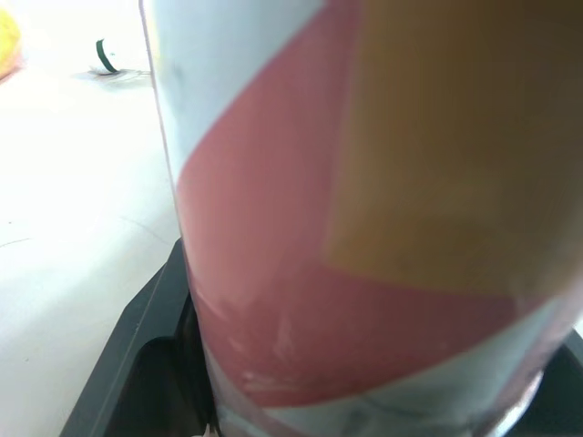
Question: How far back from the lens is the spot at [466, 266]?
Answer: 50mm.

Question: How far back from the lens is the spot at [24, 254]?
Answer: 129mm.

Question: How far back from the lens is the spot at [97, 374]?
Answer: 57mm.

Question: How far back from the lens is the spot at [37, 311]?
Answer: 109mm.

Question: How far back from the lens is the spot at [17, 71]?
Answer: 308mm.

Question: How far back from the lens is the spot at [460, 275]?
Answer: 51mm.

